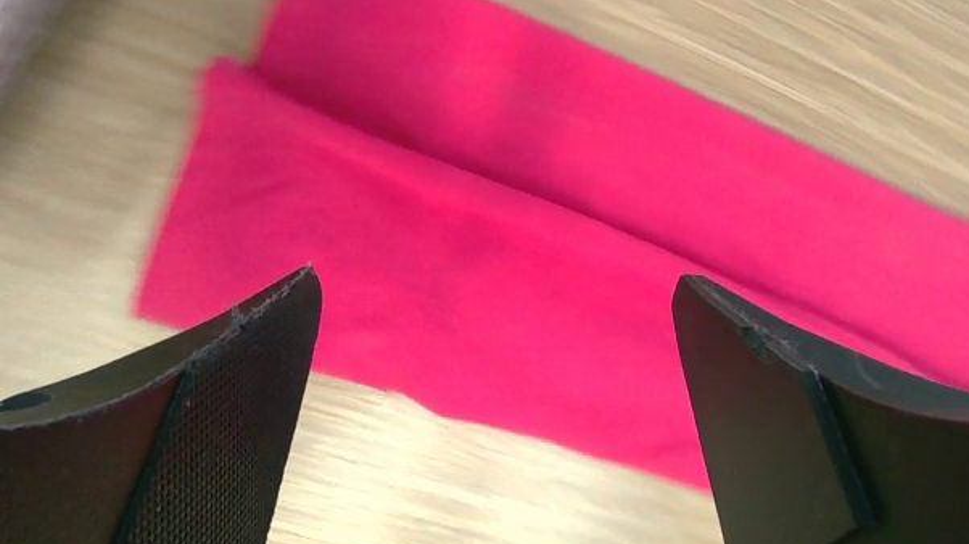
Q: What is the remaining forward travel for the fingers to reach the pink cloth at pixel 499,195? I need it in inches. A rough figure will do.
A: approximately 4 inches
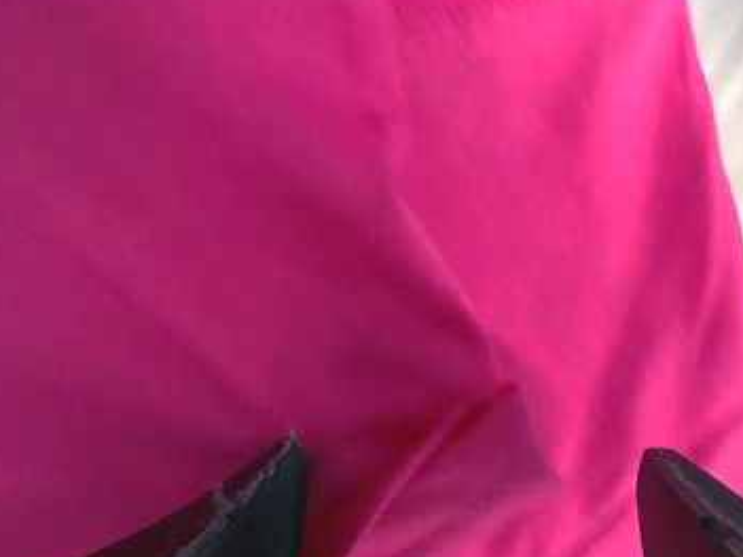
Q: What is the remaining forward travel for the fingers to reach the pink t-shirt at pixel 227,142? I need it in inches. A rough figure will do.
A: approximately 1 inch
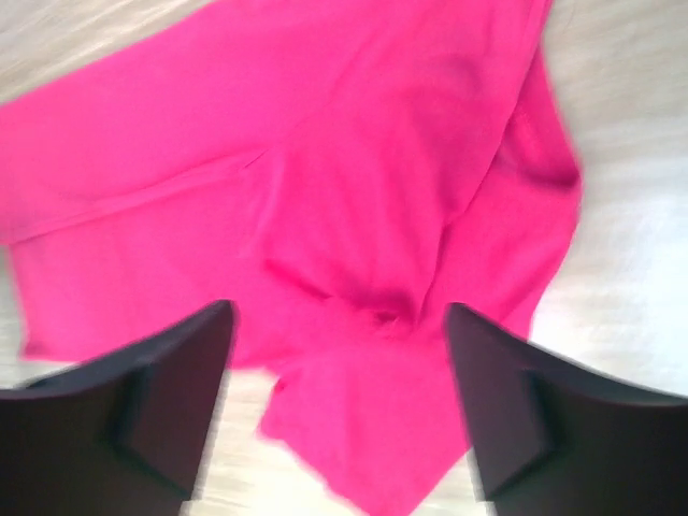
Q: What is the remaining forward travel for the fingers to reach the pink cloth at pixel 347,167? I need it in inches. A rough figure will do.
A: approximately 6 inches
